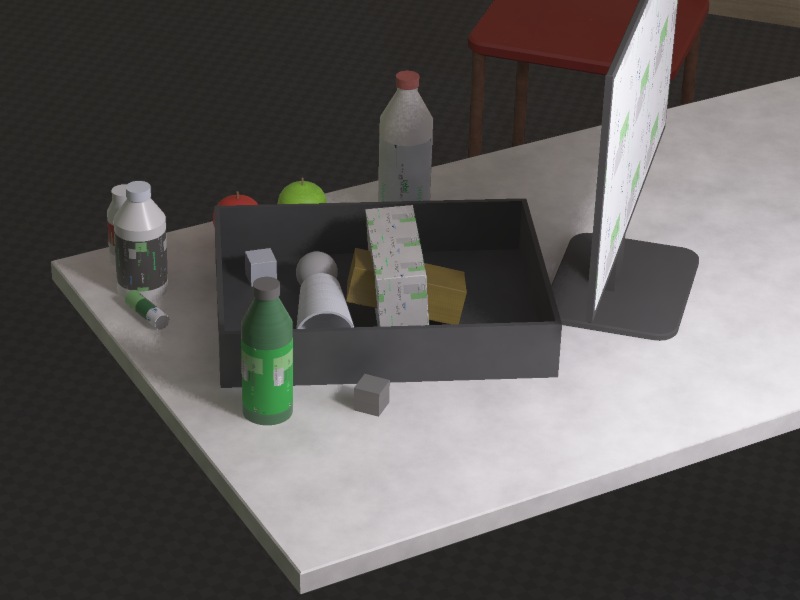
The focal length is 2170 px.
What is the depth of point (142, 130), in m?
5.092
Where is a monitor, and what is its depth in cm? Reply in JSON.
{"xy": [624, 164], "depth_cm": 253.9}
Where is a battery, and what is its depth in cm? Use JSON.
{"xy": [147, 309], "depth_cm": 265.0}
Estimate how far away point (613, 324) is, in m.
2.663
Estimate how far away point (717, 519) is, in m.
3.885
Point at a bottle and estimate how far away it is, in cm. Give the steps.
Pixel: (405, 144)
Endpoints: (404, 200), (407, 71)
Span in pixels = sqrt((407 - 404)^2 + (200 - 71)^2) = 129 px
Actual span ≈ 17.2 cm
Depth = focal length * actual span / span in pixels = 2170 * 17.2 / 129 = 289.3 cm
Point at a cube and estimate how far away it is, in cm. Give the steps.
Pixel: (260, 264)
Endpoints: (245, 269), (276, 265)
Span in pixels = sqrt((276 - 245)^2 + (269 - 265)^2) = 31 px
Actual span ≈ 3.9 cm
Depth = focal length * actual span / span in pixels = 2170 * 3.9 / 31 = 273.0 cm
